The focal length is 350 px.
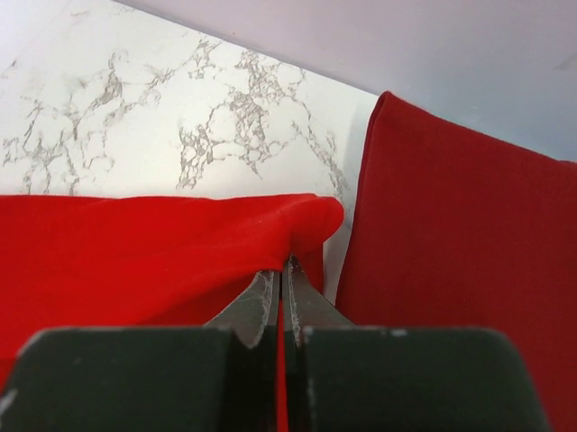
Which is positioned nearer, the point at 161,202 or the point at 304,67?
the point at 161,202

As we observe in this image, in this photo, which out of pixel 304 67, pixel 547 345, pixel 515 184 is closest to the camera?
pixel 547 345

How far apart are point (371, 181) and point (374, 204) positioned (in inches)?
0.55

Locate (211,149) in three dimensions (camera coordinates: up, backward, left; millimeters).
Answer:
(48, -250, 53)

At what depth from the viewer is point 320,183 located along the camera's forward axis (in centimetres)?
25.3

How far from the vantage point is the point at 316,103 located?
0.281m

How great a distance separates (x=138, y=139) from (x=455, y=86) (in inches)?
9.35

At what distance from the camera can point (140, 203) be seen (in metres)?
0.216

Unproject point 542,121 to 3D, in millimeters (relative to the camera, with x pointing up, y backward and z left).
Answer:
(74, -268, -196)

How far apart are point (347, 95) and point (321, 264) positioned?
15.5cm

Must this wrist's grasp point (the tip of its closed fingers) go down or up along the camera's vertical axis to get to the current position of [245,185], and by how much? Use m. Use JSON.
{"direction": "up", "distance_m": 0.042}

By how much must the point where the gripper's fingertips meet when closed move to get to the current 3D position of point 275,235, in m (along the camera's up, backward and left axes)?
(0.012, -0.022, 0.004)

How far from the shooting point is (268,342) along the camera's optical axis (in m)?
0.066

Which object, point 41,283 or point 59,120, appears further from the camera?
point 59,120

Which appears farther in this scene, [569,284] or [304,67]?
[304,67]

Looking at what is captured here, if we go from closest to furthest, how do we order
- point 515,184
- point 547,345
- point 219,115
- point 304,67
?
point 547,345
point 515,184
point 219,115
point 304,67

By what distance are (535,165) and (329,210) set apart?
0.129 metres

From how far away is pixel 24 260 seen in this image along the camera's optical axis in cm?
19.5

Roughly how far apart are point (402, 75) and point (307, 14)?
85 mm

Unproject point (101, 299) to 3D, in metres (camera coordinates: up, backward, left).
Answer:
(-0.045, -0.190, 0.101)

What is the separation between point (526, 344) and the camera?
176 millimetres

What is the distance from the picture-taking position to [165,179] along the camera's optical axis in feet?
0.771

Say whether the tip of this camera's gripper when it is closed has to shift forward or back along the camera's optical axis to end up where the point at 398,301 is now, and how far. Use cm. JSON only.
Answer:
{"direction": "forward", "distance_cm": 2.5}

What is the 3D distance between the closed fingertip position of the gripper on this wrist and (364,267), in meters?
0.052

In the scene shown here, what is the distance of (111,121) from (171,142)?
45 mm

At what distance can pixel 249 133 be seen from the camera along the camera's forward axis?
0.853 ft

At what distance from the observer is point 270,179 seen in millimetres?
247
